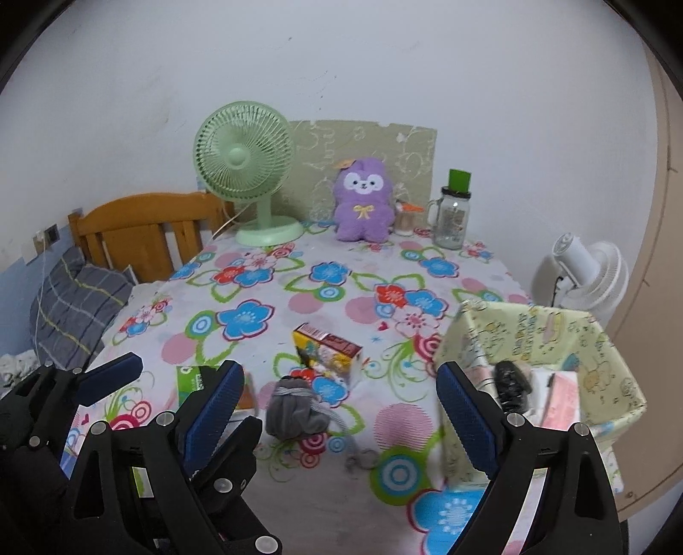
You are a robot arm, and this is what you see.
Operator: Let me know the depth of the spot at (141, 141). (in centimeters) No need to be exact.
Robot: The spot at (141, 141) has a depth from the camera of 58 centimeters.
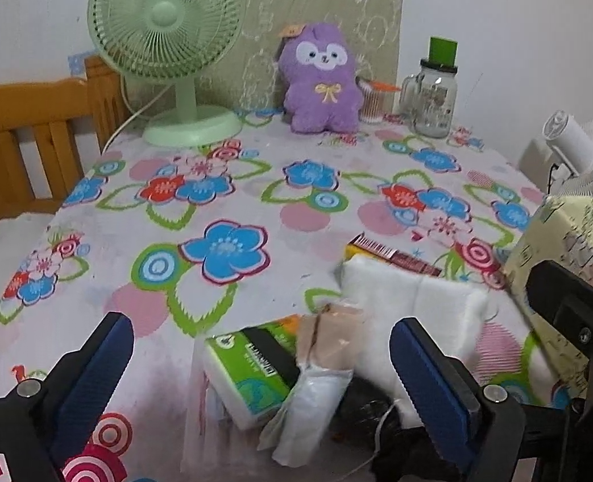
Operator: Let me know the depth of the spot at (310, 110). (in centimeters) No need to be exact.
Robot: The spot at (310, 110) has a depth from the camera of 55 centimeters.
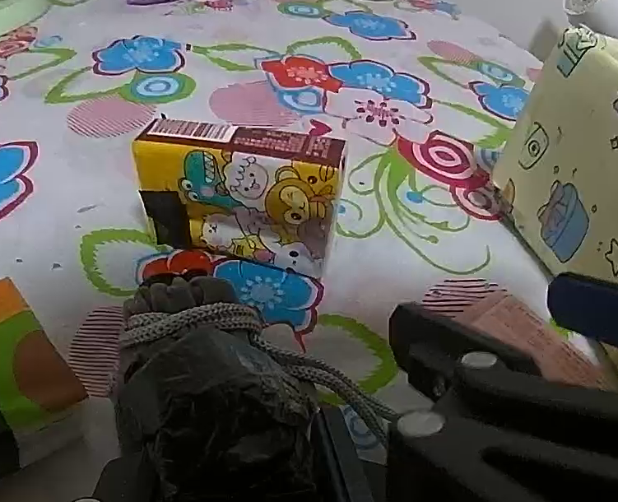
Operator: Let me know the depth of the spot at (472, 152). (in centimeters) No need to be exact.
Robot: The spot at (472, 152) has a depth from the camera of 28 centimeters.
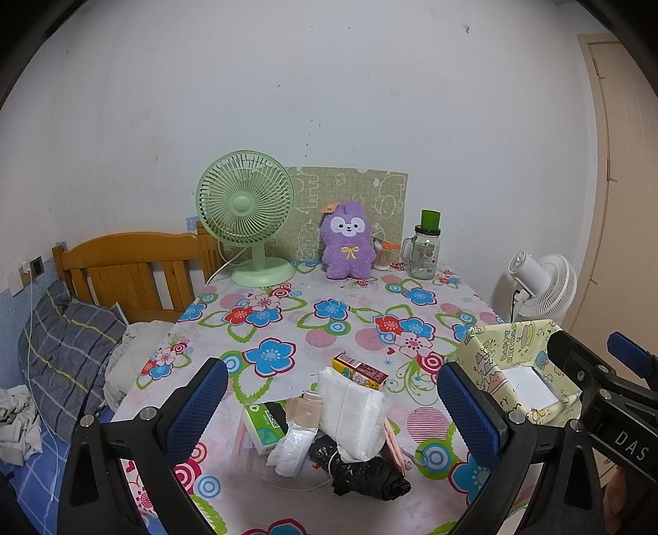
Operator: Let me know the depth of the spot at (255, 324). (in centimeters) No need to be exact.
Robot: The spot at (255, 324) has a depth from the camera of 46 centimeters.
